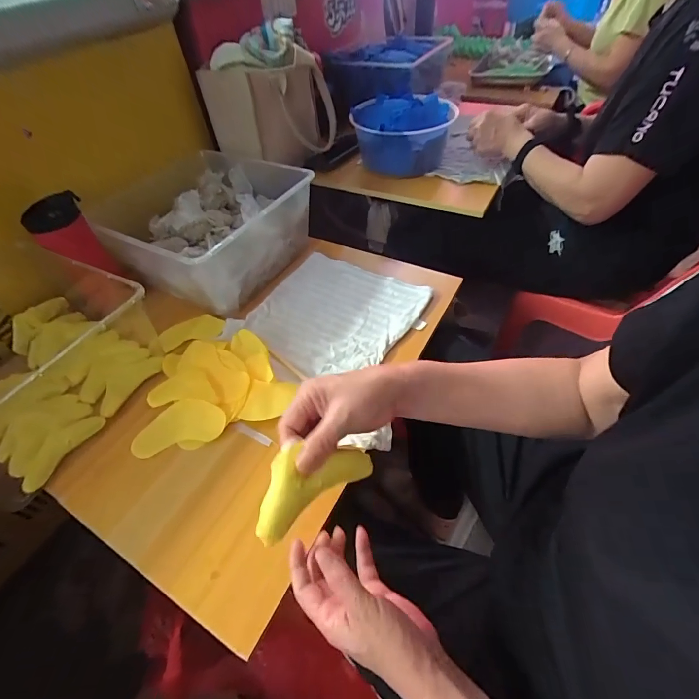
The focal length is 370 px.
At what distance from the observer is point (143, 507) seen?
0.434m

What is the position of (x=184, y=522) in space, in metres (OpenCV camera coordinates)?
(-0.191, 0.200, 0.422)

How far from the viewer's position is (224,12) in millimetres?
762

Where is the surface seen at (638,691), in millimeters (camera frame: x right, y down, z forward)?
(155, 183, 196)

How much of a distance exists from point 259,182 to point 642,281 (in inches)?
32.00

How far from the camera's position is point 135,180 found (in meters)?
0.865

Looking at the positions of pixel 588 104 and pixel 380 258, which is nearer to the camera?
pixel 380 258

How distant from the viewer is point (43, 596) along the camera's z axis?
73.7 cm

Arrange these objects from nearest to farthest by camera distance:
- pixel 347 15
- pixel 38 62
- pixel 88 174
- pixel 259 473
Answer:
pixel 259 473
pixel 38 62
pixel 88 174
pixel 347 15

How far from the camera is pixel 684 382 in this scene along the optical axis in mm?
221

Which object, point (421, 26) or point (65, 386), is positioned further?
point (421, 26)

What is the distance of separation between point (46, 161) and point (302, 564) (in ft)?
3.073

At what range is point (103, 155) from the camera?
79.7 centimetres

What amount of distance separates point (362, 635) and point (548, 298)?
801 millimetres

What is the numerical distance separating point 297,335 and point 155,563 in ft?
1.125

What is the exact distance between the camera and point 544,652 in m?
0.332

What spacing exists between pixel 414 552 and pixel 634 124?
690mm

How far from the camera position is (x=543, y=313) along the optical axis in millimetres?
886

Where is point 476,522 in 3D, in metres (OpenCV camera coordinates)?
(0.183, 0.250, 0.528)

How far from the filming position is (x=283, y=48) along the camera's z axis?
70.9cm

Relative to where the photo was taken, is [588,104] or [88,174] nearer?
[88,174]

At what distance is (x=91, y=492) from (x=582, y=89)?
171.4cm

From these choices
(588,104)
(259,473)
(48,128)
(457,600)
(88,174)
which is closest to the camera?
(457,600)
